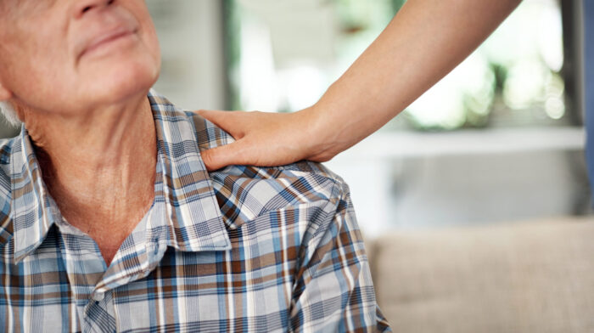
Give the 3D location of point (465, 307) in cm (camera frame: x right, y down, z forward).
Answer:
(44, 37, 147)

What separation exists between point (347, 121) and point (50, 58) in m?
0.43

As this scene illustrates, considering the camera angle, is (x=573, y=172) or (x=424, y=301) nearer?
(x=424, y=301)

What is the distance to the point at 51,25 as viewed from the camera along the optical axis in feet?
2.40

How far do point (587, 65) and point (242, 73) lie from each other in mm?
2484

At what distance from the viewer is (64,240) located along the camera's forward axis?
2.63ft

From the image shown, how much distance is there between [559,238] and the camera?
1.53 metres

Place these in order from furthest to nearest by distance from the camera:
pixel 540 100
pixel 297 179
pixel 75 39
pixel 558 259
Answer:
pixel 540 100 → pixel 558 259 → pixel 297 179 → pixel 75 39

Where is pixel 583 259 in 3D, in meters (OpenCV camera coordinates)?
(0.76, 0.25, 1.48)

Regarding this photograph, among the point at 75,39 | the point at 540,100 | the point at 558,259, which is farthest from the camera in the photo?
the point at 540,100

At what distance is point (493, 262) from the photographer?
1.51 meters

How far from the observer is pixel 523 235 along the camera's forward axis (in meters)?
1.57

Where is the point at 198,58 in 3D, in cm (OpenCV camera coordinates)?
(-57, -62, 321)

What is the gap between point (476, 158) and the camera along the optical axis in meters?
3.07

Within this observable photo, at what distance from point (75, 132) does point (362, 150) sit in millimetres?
2430

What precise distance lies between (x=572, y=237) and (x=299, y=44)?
204 centimetres

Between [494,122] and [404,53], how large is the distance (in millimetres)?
2423

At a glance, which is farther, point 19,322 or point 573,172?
point 573,172

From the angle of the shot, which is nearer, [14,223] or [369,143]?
[14,223]

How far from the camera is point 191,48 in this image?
3.21 meters

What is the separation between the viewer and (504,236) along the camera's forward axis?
1569 millimetres

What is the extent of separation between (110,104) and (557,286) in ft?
4.02

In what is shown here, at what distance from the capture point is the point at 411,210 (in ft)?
10.3
